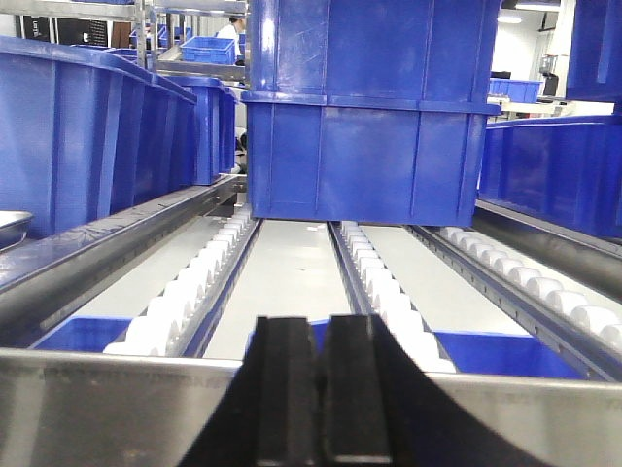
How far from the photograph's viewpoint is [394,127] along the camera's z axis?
0.672 m

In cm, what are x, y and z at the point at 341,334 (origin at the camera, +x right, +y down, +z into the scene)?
(0.6, 2.4, 10.3)

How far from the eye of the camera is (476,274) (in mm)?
528

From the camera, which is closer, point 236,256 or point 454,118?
point 236,256

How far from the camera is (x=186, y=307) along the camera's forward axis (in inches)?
13.03

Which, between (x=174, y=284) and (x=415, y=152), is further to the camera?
(x=415, y=152)

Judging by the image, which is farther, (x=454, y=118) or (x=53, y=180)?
(x=454, y=118)

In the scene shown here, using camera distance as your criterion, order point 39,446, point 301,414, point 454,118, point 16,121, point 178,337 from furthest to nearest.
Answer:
point 454,118 > point 16,121 > point 178,337 > point 39,446 > point 301,414

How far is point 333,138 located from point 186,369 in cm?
51.7

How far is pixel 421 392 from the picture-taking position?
0.083m

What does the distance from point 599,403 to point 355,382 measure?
6.23 inches

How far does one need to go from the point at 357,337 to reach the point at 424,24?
629 millimetres

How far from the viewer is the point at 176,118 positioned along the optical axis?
74.7cm

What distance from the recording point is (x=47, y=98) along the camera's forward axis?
415mm

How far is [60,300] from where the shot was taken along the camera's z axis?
33.3 centimetres

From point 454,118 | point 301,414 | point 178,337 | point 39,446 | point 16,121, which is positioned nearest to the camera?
point 301,414

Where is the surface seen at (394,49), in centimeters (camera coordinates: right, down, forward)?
(10.8, -22.9, 65.2)

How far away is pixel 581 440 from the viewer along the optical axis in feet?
0.644

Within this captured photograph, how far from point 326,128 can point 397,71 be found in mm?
122

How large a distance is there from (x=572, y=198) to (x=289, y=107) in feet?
1.325

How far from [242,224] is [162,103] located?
194 millimetres

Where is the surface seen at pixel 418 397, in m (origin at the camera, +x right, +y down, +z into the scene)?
(0.017, 0.029, 0.081)

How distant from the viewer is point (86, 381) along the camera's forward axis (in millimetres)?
192
